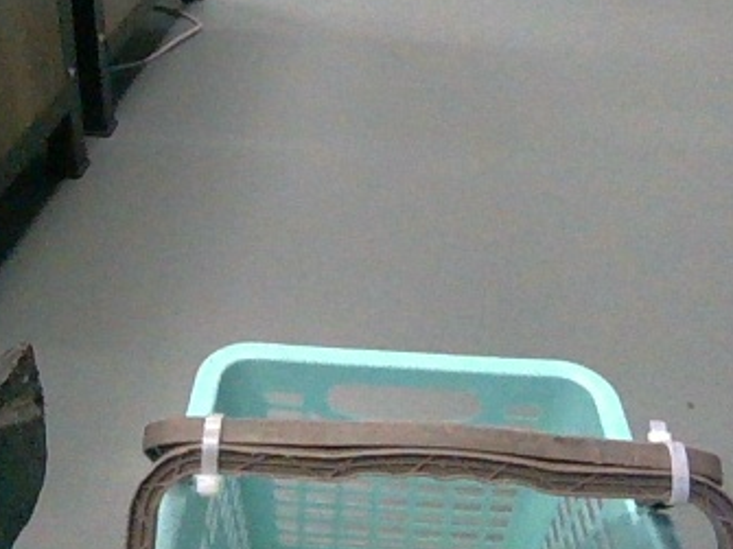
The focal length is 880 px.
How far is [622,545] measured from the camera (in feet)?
1.756

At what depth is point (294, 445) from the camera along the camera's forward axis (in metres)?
0.399

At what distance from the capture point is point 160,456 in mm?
410

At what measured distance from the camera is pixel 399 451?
40.1 centimetres

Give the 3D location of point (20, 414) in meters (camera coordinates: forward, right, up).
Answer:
(0.091, -0.036, -0.014)

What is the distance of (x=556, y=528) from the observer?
25.36 inches

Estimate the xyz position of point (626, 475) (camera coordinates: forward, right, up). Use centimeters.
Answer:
(40.7, 11.6, -8.9)

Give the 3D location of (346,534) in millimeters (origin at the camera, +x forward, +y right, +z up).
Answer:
(685, -16, -196)

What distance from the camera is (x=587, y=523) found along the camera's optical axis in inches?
23.32

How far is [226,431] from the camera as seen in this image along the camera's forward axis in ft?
1.331

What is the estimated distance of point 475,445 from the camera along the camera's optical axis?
0.405 meters

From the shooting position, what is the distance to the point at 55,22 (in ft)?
3.431
